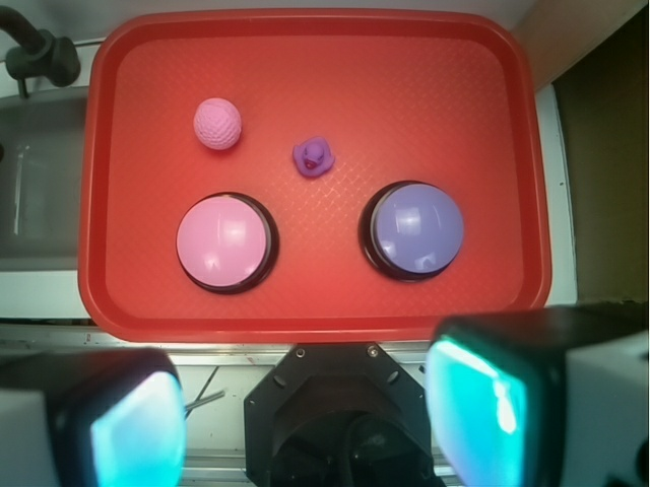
**Report the depth value at the red tray at 406,80.**
12.0 inches

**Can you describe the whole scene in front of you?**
I'm looking down at a red tray holding a pink dimpled ball, a small purple rubber-duck-like toy, and two dome buttons, one pink and one purple. To the left there is part of a grey sink with a dark tap. My gripper's fingers, with glowing blue-green pads, show at the bottom of the view.

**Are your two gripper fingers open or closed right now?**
Open, spread apart

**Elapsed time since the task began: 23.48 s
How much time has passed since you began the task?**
23.48 s

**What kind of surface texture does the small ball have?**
Dimpled, like a golf ball

**Estimate how far from the lens the purple button at 416,227 is.**
10.2 inches

**how far away is the spot at pixel 265,391 from the pink dimpled ball at 218,124**
8.4 inches

